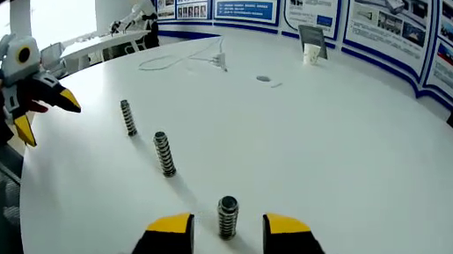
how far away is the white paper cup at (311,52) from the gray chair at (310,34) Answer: Approximately 25.4 in
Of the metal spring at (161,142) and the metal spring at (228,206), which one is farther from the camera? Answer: The metal spring at (161,142)
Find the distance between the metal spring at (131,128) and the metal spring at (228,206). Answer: Approximately 8.4 in
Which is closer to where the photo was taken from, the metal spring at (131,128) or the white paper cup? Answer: The metal spring
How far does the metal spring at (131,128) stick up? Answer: Approximately 2.2 in
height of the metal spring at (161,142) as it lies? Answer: Approximately 2.3 in
